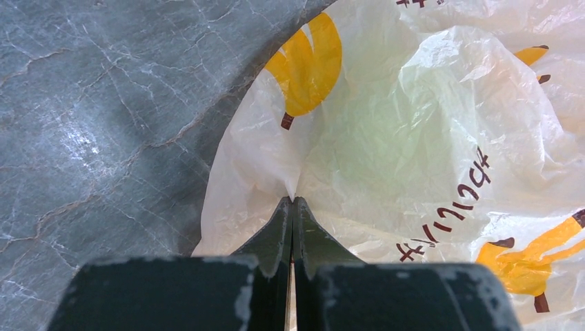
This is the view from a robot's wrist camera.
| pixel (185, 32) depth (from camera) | 0.139 metres |
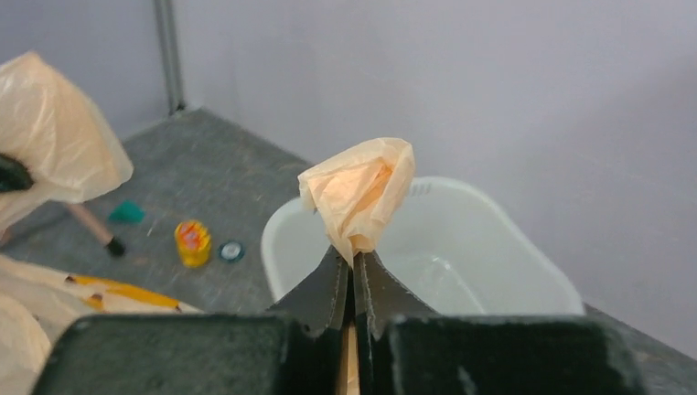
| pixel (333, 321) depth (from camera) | 0.073 metres |
